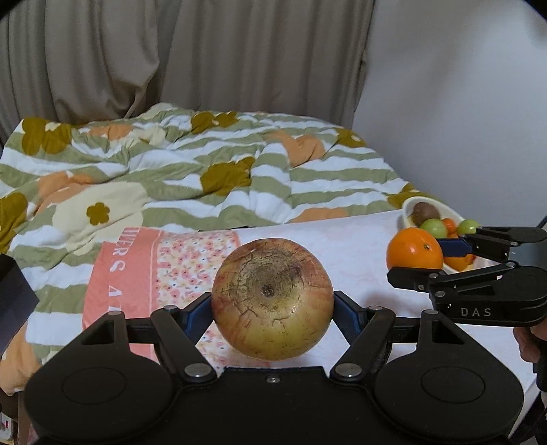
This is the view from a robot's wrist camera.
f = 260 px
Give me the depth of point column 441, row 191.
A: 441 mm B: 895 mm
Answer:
B
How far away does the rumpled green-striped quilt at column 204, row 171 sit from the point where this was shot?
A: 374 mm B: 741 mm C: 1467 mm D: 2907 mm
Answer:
B
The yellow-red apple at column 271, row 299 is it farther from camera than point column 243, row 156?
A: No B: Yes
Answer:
A
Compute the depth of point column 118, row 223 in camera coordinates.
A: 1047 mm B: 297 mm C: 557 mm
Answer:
C
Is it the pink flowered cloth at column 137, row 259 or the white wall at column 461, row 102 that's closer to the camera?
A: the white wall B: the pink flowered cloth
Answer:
B
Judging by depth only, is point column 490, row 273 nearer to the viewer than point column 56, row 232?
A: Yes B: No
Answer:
A
